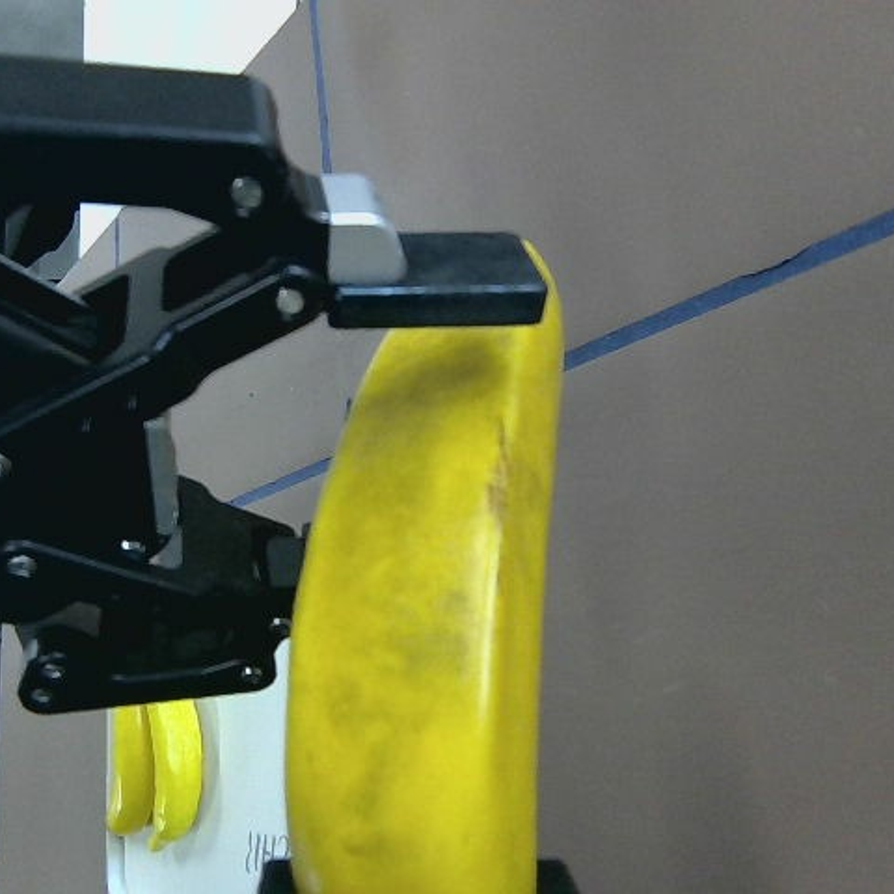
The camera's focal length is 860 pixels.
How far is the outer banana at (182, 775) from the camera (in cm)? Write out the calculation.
Physical span ≈ 3.9 cm
Edge pixels: (156, 775), (202, 775)
Apparent span = 202 - 156 = 46 px
Depth = focal length × physical span / apparent span = 860 × 3.9 / 46 = 72.9 cm
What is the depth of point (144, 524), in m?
0.179
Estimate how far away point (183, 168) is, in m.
0.130
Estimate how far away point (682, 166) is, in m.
0.413
